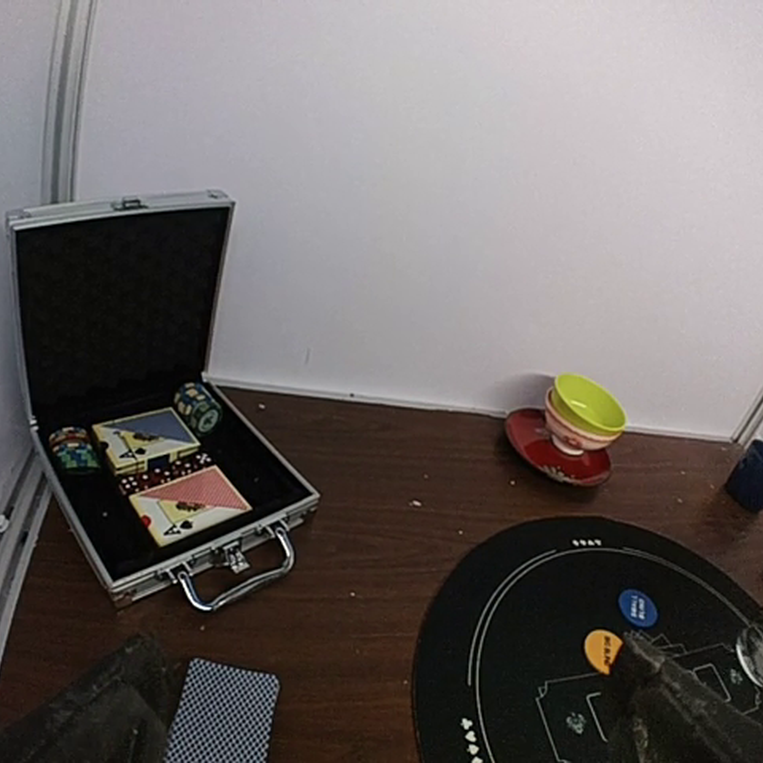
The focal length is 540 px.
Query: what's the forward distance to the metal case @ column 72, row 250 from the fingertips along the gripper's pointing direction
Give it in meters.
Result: 0.322 meters
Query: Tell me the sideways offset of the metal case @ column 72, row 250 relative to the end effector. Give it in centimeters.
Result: left by 25.3 centimeters
